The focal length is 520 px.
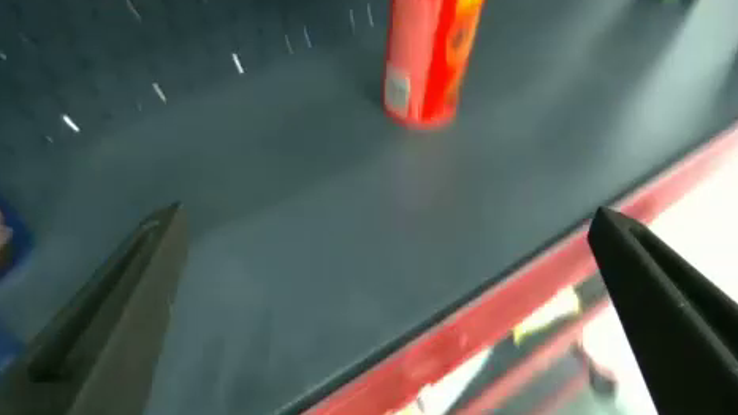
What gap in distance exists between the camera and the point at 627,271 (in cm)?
11.6

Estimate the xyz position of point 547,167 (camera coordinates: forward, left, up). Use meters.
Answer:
(0.428, -0.145, 0.032)

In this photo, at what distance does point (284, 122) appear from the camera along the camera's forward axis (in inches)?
17.66

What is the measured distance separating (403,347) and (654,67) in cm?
40.5

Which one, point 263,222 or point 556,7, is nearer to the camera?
point 263,222

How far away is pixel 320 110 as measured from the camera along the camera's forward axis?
462mm

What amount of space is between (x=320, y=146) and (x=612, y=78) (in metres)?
0.29

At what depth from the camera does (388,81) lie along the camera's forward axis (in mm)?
441

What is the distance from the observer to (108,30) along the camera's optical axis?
1.294 ft

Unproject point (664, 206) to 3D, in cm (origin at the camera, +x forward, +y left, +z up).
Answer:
(44.0, -24.7, 0.0)

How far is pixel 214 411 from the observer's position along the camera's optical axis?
285 millimetres

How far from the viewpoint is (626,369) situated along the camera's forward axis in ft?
4.29

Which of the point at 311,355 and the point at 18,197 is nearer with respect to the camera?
the point at 311,355

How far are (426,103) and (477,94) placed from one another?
0.07 meters

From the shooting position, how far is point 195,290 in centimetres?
33.8

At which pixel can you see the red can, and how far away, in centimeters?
[434,32], 38.9 centimeters

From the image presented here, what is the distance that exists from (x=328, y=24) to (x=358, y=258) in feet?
0.87
